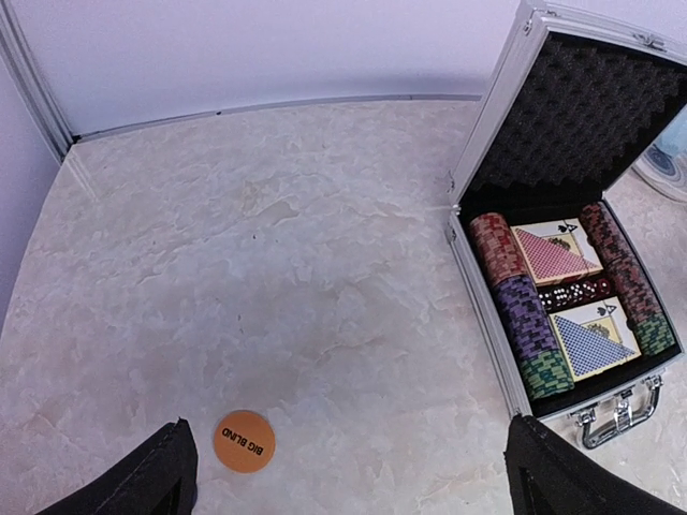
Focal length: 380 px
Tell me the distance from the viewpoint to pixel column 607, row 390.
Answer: Estimated at 0.248m.
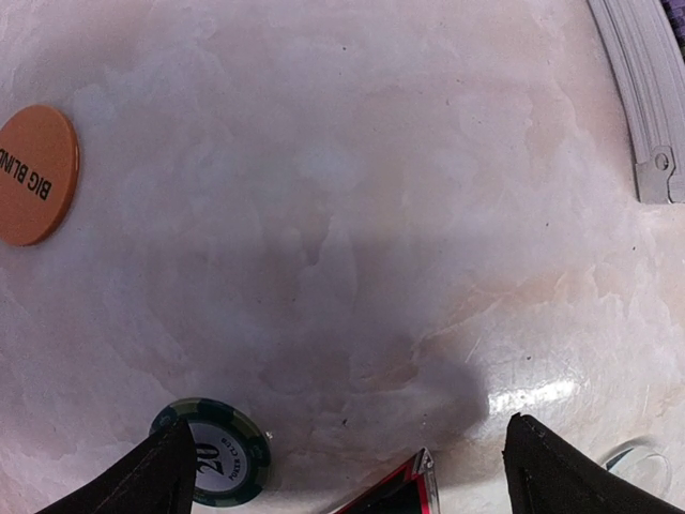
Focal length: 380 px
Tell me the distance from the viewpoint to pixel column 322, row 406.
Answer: Estimated at 0.104m.
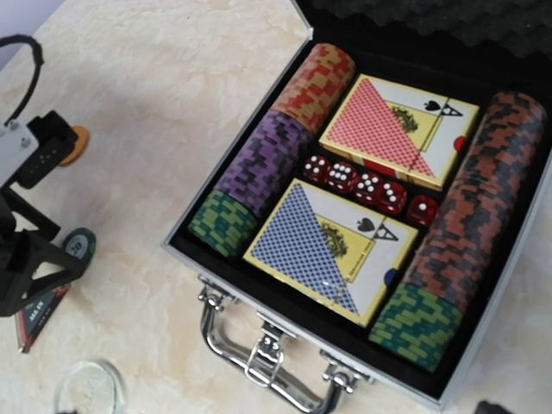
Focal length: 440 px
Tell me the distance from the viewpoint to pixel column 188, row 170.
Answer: Estimated at 0.365m.
